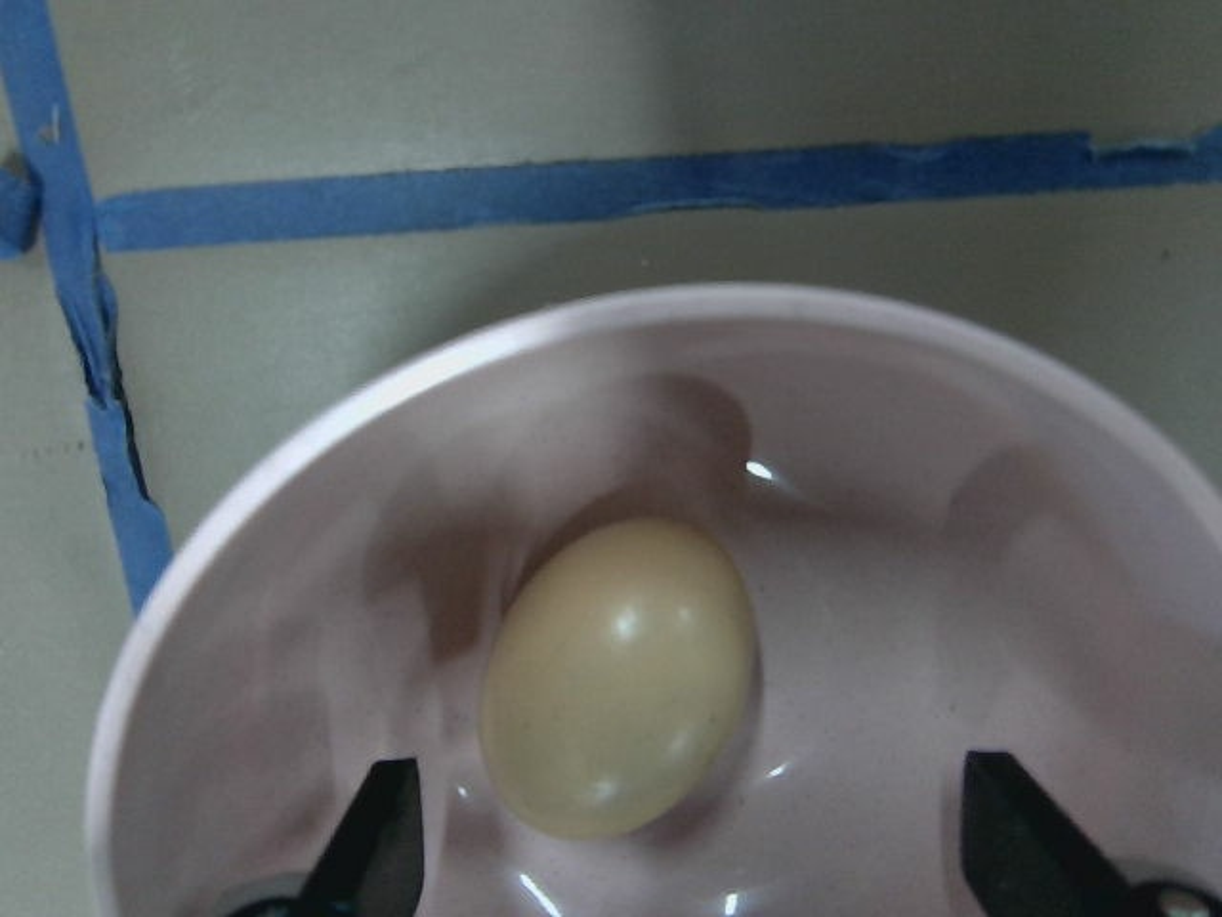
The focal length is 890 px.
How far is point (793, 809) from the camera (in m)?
0.174
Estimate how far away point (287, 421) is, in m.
0.162
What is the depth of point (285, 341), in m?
0.157
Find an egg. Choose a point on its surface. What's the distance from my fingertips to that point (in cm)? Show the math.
Where the fingertips would meet: at (684, 779), depth: about 16.0 cm
Egg: at (617, 679), depth: about 13.5 cm
Forward = object depth - fingertip depth = 13.5 - 16.0 = -2.5 cm
Right of the fingertips: about -1.2 cm
Down from the fingertips: about -2.4 cm
Distance = sqrt(forward^2 + right^2 + down^2) = sqrt((-2.5)^2 + (-1.2)^2 + (-2.4)^2) = 3.7 cm
